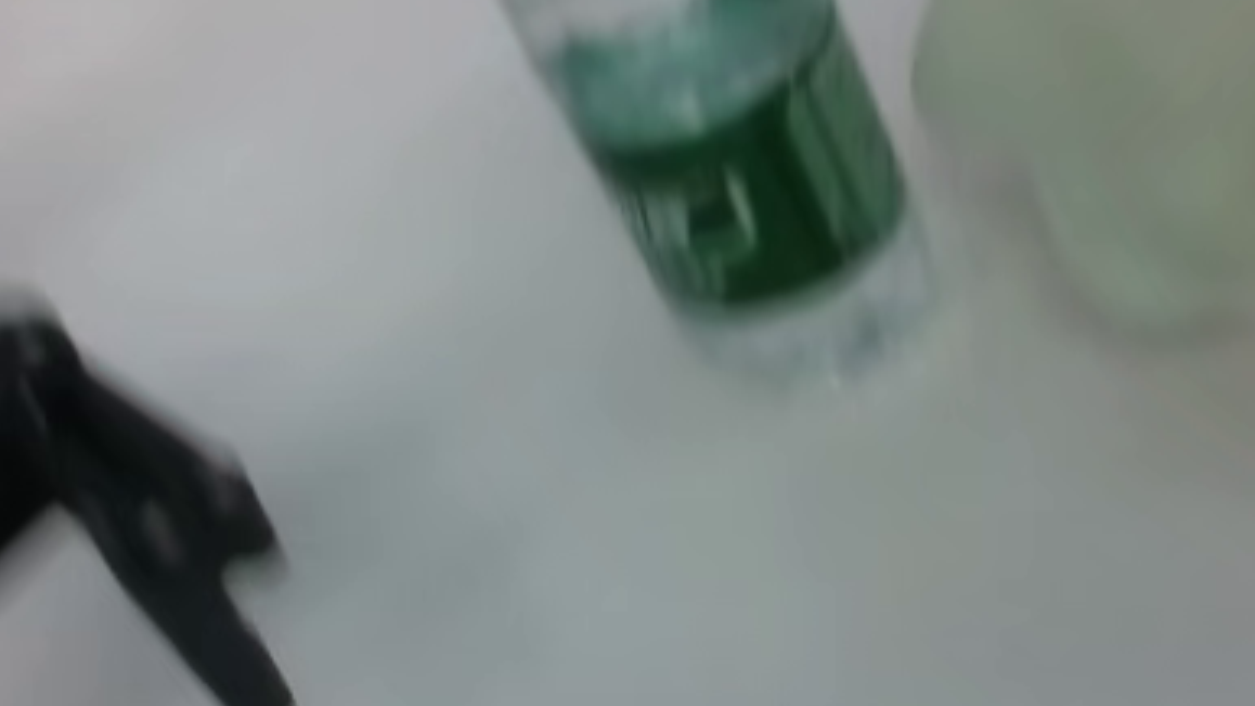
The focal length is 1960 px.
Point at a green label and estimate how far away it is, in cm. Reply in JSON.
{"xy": [746, 216], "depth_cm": 38.5}
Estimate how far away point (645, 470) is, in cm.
43.3
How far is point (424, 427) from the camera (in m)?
0.468
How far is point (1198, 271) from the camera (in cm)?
38.8
